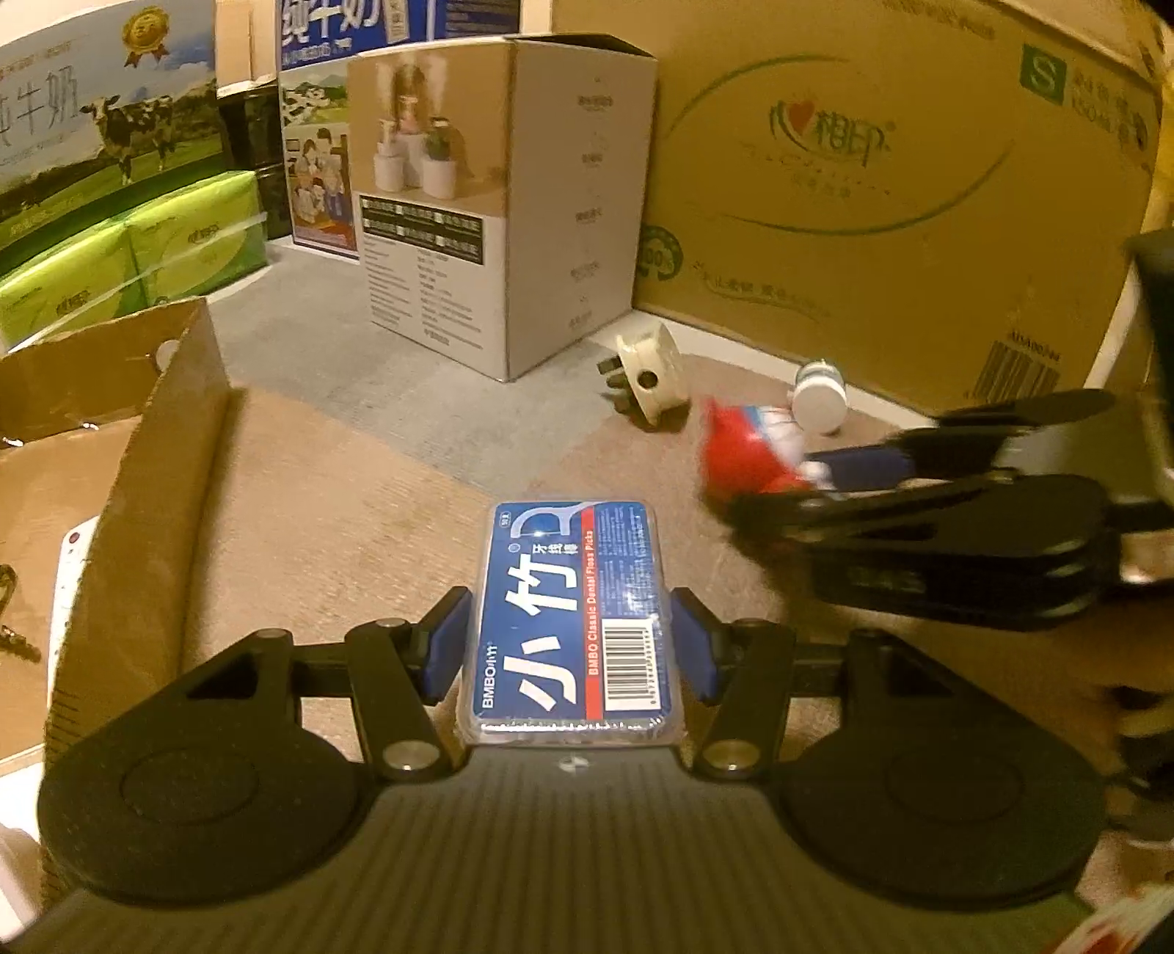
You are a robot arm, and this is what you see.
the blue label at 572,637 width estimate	2 inches
